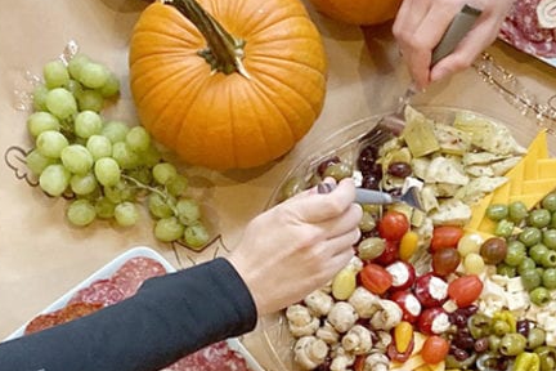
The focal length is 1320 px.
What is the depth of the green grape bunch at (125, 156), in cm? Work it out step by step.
Opposite edges: (65, 53), (202, 252)
Actual size ≈ 36.2 cm
Size in the image = √((202 - 65)² + (252 - 53)²) = 242 px
Distance = focal length × actual size / size in the image = 1320 × 36.2 / 242 = 197.5 cm
